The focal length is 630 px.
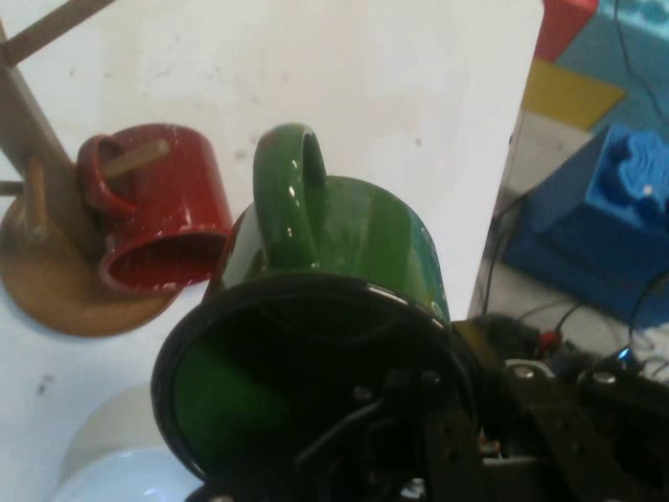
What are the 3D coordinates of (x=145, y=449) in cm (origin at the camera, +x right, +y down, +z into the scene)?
(-11.9, 12.6, 40.2)

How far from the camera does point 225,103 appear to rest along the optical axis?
579 mm

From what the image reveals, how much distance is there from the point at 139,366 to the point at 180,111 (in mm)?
229

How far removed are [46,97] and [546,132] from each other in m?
0.987

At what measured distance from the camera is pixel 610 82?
44.86 inches

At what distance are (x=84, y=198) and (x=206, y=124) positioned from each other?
7.97 inches

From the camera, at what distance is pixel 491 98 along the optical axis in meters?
0.631

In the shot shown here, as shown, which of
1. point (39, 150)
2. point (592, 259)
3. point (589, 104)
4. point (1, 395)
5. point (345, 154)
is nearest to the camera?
point (39, 150)

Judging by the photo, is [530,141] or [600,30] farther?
[530,141]

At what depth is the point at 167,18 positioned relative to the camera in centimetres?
59.7

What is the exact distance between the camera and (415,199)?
580 millimetres

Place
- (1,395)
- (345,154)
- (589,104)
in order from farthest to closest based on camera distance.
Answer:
(589,104) > (345,154) > (1,395)

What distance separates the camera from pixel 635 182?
2.898 ft

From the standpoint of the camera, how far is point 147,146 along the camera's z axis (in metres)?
0.370

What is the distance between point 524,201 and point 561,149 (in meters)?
0.148

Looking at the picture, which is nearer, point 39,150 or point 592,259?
point 39,150

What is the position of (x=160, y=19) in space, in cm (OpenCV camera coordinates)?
(-16.3, -21.6, 59.5)

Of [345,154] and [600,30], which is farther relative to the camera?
[600,30]

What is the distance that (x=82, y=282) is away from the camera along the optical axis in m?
0.487

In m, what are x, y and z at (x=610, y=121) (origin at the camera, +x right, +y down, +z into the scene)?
(0.529, -0.247, 1.226)

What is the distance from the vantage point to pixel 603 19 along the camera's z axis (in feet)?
3.366

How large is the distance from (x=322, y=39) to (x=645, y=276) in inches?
27.07

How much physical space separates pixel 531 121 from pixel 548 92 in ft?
0.238
